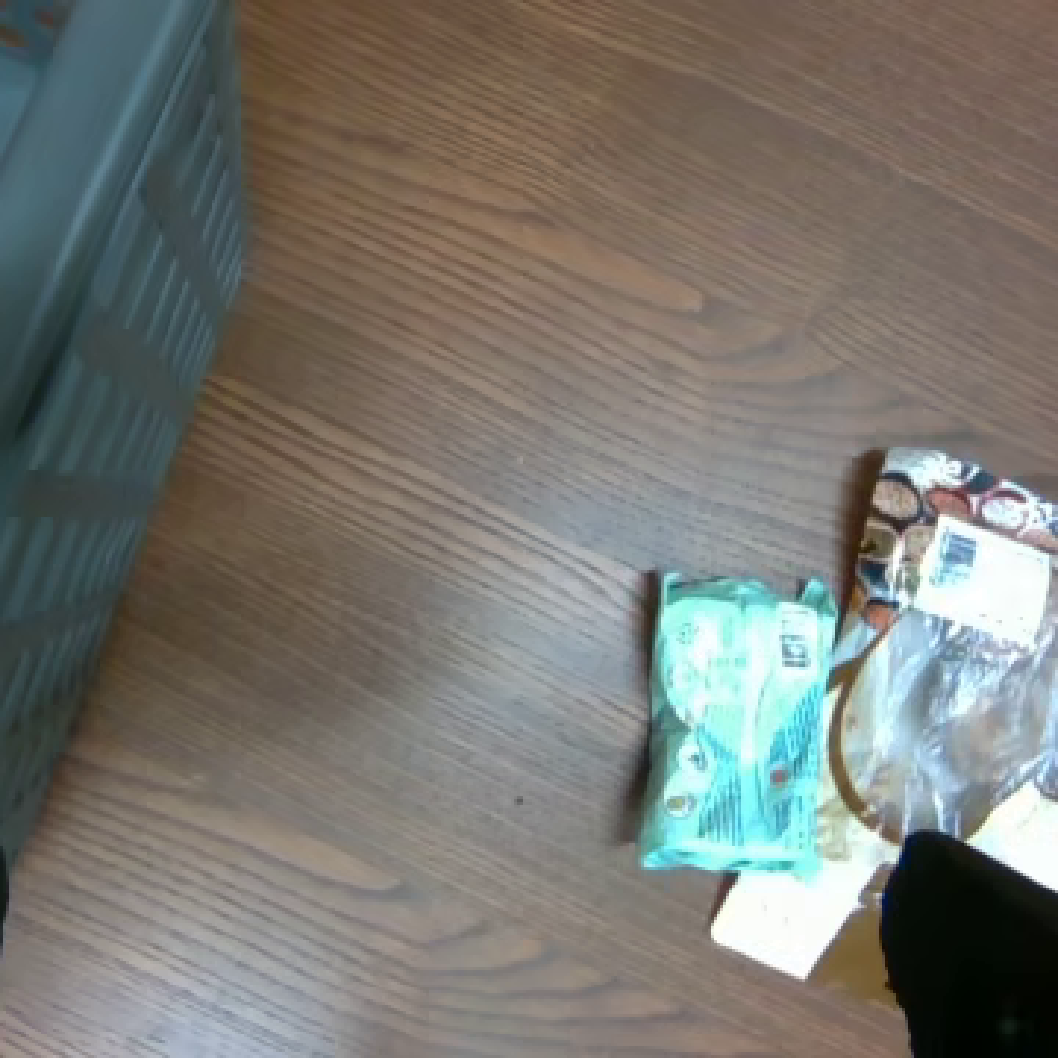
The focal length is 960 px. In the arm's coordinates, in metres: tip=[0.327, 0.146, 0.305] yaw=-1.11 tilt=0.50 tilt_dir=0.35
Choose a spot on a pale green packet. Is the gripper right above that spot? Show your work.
Pale green packet: at (739, 656)
Going straight down, the gripper lands at: (386, 639)
Error right in the image ~ 0.143 m
Error up in the image ~ -0.004 m
Image right, in the arm's axes = (cos(yaw), sin(yaw)) = (cos(-1.11), sin(-1.11)) = (0.445, -0.896)
Image up, in the arm's axes = (-sin(yaw), cos(yaw)) = (0.896, 0.445)
Move = error right * image right + error up * image up = 0.143 * (0.445, -0.896) + (-0.004) * (0.896, 0.445) = (0.060, -0.130) m
Goal = tip + move = (0.327, 0.146) + (0.060, -0.130) = (0.387, 0.016) m
Distance to move = sqrt(0.060**2 + (-0.130)**2) = 0.143 m
Lined up (within 0.02 m)? 0.143 >= 0.02, so no
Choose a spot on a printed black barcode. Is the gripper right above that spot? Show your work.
Printed black barcode: at (962, 545)
Going straight down, the gripper lands at: (386, 639)
Error right in the image ~ 0.243 m
Error up in the image ~ 0.042 m
Image right, in the arm's axes = (cos(yaw), sin(yaw)) = (cos(-1.11), sin(-1.11)) = (0.445, -0.896)
Image up, in the arm's axes = (-sin(yaw), cos(yaw)) = (0.896, 0.445)
Move = error right * image right + error up * image up = 0.243 * (0.445, -0.896) + 0.042 * (0.896, 0.445) = (0.146, -0.199) m
Goal = tip + move = (0.327, 0.146) + (0.146, -0.199) = (0.473, -0.053) m
Distance to move = sqrt(0.146**2 + (-0.199)**2) = 0.247 m
Lined up (within 0.02 m)? 0.247 >= 0.02, so no
